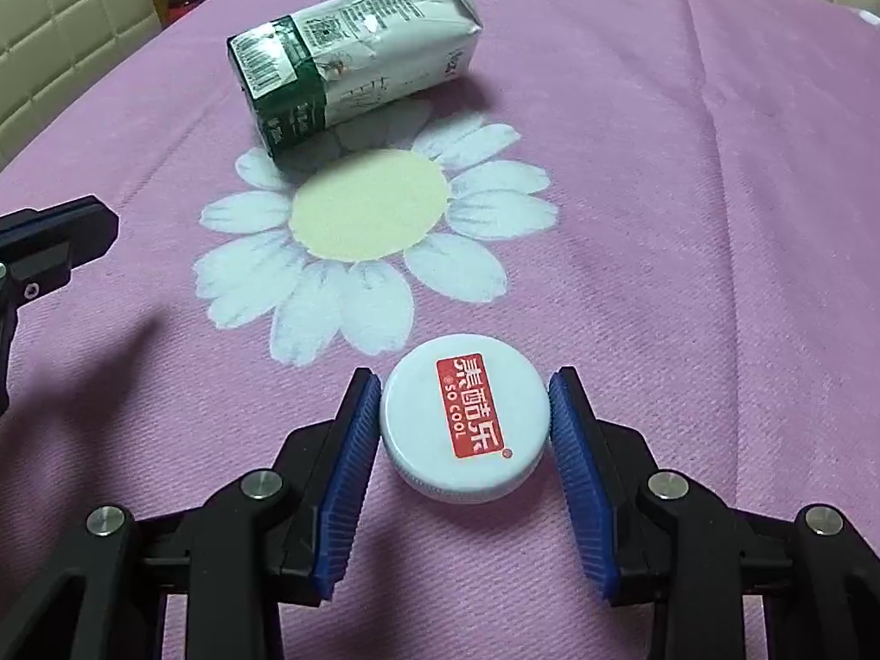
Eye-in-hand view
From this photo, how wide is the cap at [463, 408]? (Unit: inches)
I'd put it at 1.4 in.
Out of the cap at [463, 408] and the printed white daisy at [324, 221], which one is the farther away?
The printed white daisy is further away.
